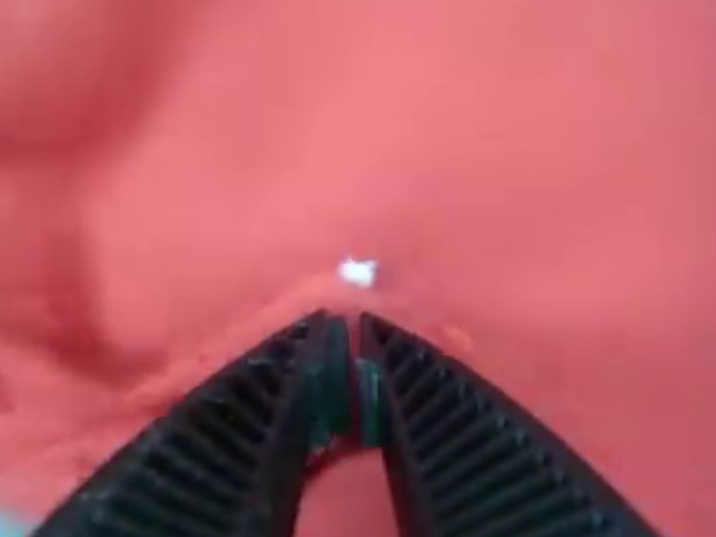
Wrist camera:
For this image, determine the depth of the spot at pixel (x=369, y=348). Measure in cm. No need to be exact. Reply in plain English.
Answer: I'd say 12 cm.
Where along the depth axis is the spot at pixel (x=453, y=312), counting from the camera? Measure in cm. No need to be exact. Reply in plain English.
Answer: 13 cm.
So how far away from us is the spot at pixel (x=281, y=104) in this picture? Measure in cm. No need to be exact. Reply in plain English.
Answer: Depth: 12 cm.
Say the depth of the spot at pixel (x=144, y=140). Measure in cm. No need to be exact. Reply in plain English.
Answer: The camera is 13 cm from the spot at pixel (x=144, y=140).
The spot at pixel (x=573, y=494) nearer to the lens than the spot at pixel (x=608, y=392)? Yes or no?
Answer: Yes
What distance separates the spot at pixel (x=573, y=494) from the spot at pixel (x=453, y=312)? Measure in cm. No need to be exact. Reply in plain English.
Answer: About 4 cm.
